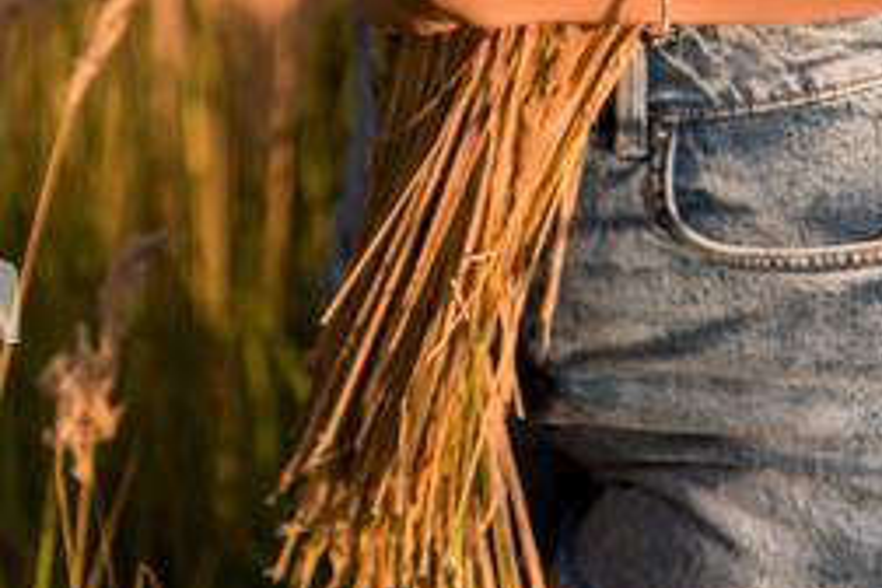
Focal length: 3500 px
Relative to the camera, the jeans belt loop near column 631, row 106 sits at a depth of 4.2 feet.
